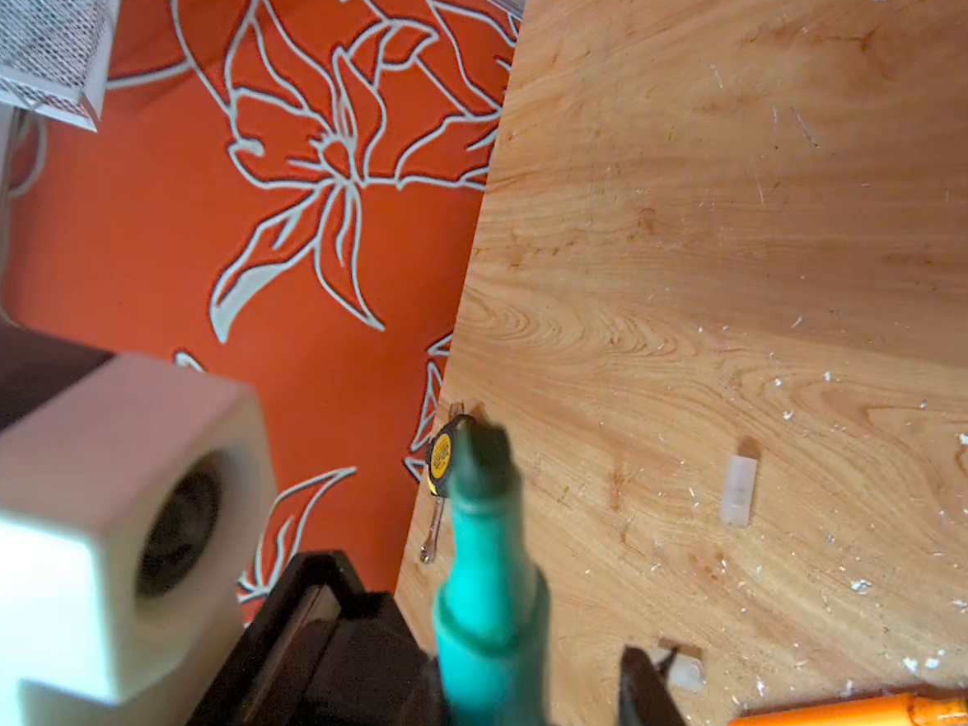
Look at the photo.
Would the camera flash's light be stronger by the time it reached the orange pen at (857, 723) than at the teal pen at (490, 657)?

no

Would the teal pen at (490, 657) need a longer hook than the orange pen at (857, 723) to pull it in to the camera?

no

Starting at the orange pen at (857, 723) in the picture, which horizontal direction leads away from the teal pen at (490, 657), left or right?

right

To push the teal pen at (490, 657) away from the orange pen at (857, 723), should I put my hand on the left or right side of the teal pen at (490, 657), as seen from the camera?

right

